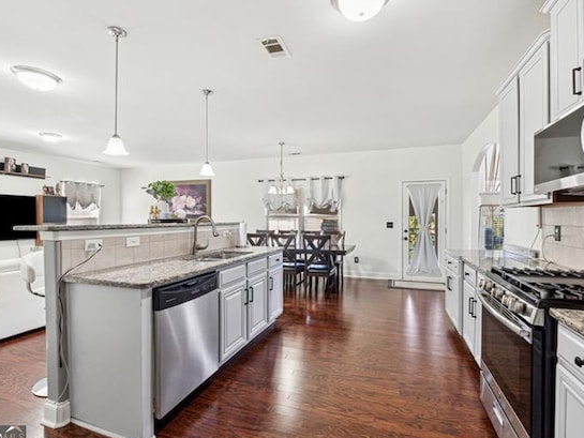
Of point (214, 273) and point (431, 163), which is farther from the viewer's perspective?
point (431, 163)

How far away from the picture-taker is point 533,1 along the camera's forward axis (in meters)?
1.89

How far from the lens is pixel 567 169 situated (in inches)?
59.7

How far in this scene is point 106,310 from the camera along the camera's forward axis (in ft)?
5.84

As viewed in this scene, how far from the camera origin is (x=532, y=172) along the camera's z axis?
2.08 meters

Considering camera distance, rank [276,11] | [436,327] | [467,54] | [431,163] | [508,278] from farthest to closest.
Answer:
[431,163], [436,327], [467,54], [276,11], [508,278]

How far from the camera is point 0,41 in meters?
2.48

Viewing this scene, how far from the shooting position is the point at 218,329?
2317 millimetres

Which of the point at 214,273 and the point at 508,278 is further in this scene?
the point at 214,273

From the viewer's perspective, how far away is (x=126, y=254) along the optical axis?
231cm

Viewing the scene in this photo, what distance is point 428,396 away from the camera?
6.93ft

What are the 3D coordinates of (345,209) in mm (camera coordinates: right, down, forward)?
(1129, -200, 6411)

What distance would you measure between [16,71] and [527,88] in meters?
4.28

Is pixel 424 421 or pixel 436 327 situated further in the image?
pixel 436 327

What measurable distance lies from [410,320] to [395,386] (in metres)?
1.54

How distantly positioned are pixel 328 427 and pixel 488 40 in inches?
116

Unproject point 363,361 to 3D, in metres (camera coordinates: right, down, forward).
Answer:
(0.62, 1.23, 2.64)

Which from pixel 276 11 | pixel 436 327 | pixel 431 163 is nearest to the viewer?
pixel 276 11

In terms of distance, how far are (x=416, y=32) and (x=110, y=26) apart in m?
2.19

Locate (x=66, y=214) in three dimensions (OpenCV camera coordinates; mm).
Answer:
(-5018, -94, 7055)

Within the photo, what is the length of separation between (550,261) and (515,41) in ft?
5.73

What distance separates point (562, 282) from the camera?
1563 millimetres

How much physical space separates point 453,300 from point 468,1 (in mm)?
2542
